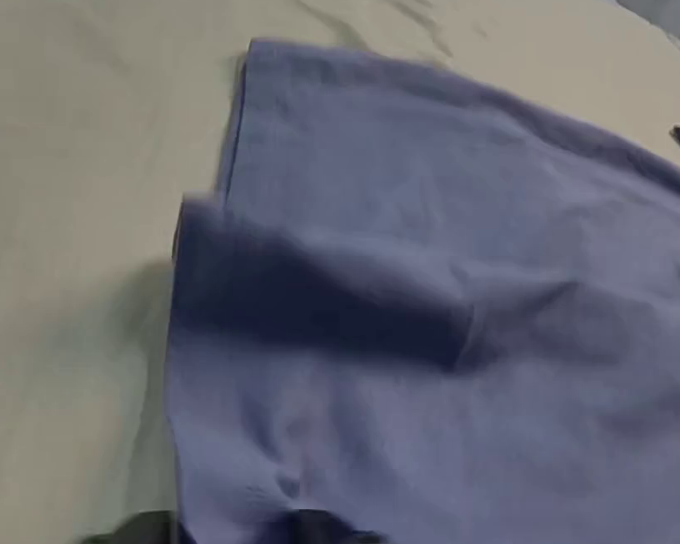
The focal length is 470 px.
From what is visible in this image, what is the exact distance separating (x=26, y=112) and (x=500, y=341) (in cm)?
25.3

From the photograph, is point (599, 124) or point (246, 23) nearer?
point (246, 23)

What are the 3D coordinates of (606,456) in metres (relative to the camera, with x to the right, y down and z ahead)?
(0.120, 0.075, 0.178)

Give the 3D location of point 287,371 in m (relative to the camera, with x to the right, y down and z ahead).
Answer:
(-0.018, 0.035, 0.162)

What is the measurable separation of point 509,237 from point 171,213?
163 millimetres

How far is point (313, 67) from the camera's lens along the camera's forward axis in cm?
27.0

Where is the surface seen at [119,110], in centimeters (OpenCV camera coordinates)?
(-10.8, -8.5, 21.3)

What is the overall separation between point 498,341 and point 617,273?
113 mm

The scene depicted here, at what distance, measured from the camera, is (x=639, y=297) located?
231mm

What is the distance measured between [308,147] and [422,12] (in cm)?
26.8

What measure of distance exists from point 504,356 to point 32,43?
1.080 ft

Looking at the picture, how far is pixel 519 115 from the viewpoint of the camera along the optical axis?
29.6 centimetres

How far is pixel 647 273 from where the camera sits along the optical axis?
0.255m

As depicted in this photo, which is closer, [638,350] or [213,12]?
[638,350]

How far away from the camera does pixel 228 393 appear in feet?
0.495

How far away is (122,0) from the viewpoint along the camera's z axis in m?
0.301

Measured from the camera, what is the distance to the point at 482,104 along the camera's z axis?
0.290m

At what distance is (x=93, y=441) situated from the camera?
0.119 meters

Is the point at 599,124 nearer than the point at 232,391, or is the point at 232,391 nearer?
the point at 232,391

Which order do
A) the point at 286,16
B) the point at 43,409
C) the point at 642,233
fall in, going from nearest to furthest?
the point at 43,409 → the point at 642,233 → the point at 286,16

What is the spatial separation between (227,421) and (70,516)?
5.8cm

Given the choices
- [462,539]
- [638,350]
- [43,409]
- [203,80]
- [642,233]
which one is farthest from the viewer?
[642,233]

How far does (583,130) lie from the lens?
1.080ft
